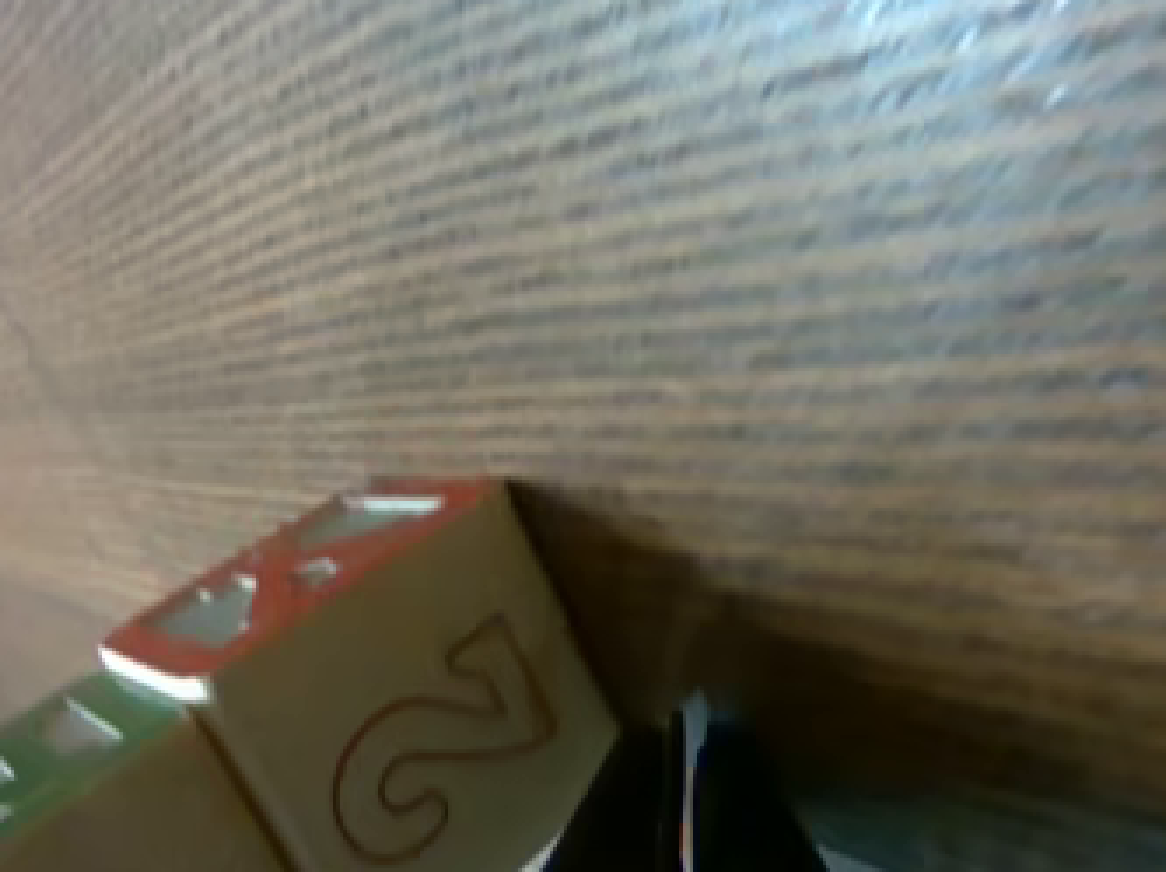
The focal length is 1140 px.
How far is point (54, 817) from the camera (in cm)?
7.5
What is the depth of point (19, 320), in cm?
19.3
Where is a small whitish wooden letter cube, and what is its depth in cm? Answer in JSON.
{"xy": [369, 656], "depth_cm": 9.0}
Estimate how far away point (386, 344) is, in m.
0.107
